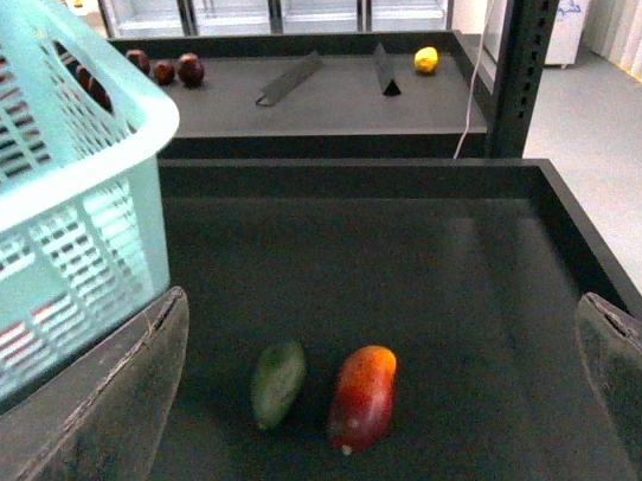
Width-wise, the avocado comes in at 0.05 m.
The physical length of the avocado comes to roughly 0.09 m.
